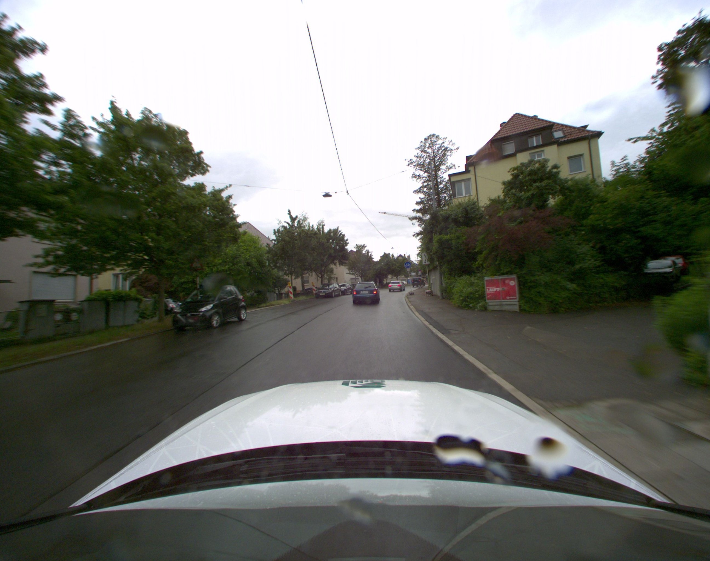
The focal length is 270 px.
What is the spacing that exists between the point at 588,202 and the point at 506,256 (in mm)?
6693

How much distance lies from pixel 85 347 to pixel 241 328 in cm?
383

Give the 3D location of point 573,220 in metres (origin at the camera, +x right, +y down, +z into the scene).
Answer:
(8.95, -2.40, 11.11)

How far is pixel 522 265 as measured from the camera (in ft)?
34.0

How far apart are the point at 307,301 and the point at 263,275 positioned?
18.6 ft

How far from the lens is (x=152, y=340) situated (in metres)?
7.79

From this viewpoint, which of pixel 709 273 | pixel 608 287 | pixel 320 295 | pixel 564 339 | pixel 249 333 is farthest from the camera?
pixel 320 295

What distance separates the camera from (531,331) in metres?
6.71

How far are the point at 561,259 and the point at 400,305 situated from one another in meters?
7.55

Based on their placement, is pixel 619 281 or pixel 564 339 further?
pixel 619 281

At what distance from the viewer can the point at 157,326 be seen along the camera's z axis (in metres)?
9.87

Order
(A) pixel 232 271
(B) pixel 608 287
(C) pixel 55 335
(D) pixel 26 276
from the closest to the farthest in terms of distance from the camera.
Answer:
(C) pixel 55 335
(B) pixel 608 287
(D) pixel 26 276
(A) pixel 232 271

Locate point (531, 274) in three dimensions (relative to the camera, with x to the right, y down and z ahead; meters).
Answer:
(6.89, -0.16, 10.68)

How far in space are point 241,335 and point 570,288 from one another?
11791mm

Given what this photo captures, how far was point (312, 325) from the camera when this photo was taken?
30.1ft

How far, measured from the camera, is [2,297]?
1205 centimetres

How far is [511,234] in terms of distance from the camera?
30.3ft

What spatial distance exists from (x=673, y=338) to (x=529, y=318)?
15.4 feet

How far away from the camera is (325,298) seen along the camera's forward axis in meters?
24.2

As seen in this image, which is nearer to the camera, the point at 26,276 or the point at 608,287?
the point at 608,287

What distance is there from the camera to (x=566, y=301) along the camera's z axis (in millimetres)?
9805

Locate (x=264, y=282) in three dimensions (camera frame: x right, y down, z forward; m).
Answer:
(-9.33, 0.34, 26.01)

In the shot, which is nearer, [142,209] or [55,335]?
[142,209]
